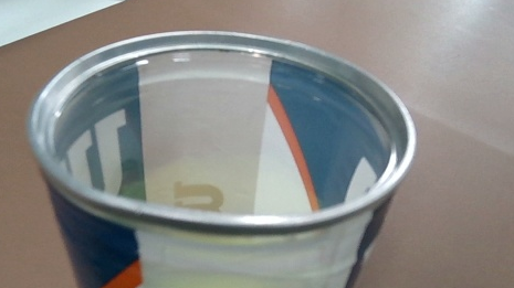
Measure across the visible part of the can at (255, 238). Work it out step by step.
Actual size ≈ 7.0 cm
Edge pixels: (64, 238), (374, 238)
Apparent size = 374 − 64 = 310 px
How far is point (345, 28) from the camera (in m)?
0.63
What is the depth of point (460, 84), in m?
0.56
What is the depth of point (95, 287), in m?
0.10
